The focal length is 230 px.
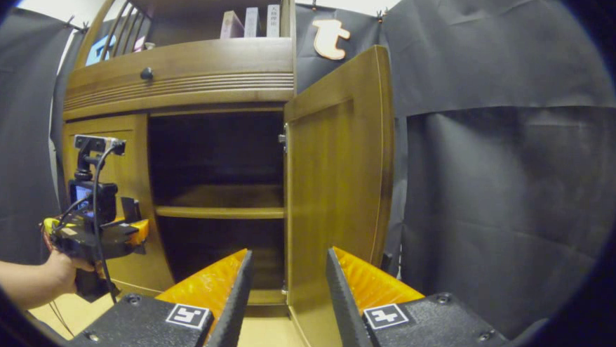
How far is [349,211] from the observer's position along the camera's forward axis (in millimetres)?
171

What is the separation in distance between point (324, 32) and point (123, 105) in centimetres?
104.0

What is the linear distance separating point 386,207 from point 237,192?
1.570 ft

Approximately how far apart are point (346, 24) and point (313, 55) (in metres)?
0.364

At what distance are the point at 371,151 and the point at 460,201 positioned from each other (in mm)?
687

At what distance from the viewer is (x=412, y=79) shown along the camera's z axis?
828 millimetres

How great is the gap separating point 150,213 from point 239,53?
0.394 meters

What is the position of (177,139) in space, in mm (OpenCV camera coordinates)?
(-438, -127, 649)

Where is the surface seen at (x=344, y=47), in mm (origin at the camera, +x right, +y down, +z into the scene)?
(208, -737, 983)

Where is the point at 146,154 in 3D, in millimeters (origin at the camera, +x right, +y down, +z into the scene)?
(-299, -36, 337)

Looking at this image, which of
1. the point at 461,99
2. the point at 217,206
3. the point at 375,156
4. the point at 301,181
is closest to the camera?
the point at 375,156

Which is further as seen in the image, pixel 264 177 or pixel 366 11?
pixel 366 11

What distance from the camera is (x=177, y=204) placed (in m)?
0.417

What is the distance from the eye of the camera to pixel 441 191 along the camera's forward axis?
712mm

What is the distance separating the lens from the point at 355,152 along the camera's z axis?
6.24 inches

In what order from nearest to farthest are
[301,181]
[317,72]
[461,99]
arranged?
[301,181]
[461,99]
[317,72]

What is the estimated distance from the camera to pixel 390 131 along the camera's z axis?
12.3 centimetres

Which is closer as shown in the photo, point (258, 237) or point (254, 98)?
point (254, 98)

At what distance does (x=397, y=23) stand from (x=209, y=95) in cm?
112.3

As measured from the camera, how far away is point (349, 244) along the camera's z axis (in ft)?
0.553

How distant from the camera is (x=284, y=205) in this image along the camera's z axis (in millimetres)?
420

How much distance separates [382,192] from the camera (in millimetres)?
128

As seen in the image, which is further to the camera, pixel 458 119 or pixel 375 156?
pixel 458 119
